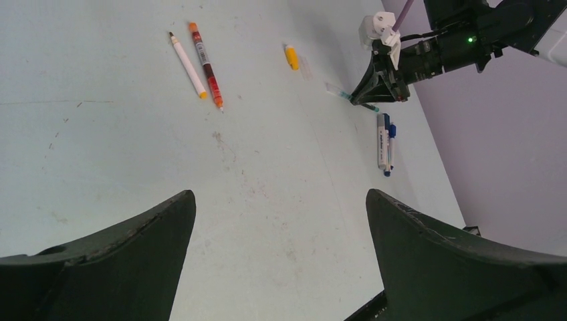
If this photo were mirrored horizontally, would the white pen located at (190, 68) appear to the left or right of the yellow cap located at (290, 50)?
right
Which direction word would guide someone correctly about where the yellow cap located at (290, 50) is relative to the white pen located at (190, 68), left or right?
right
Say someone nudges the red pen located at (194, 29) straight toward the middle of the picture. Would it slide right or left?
right
